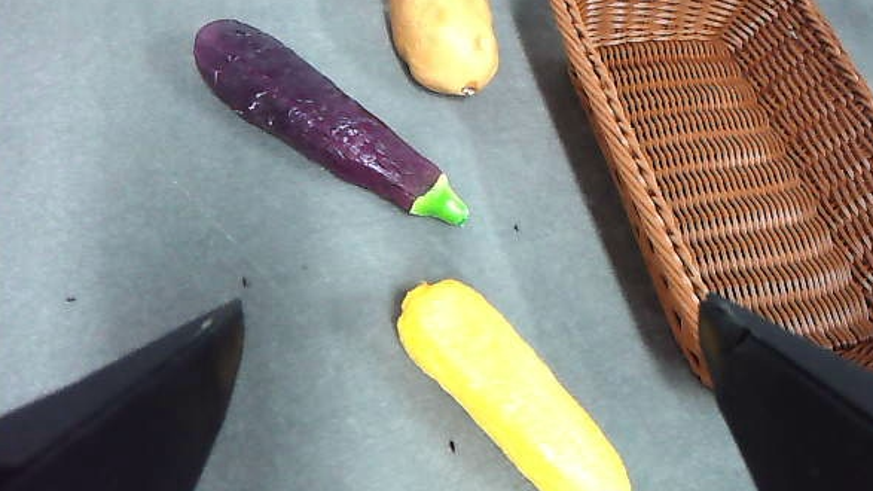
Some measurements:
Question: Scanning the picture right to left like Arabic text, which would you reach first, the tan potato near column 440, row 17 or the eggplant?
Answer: The tan potato.

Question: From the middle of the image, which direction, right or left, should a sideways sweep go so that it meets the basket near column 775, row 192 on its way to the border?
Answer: Right.

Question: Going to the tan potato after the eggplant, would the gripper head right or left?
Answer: Right.

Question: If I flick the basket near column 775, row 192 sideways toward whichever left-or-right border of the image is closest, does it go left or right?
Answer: Right.

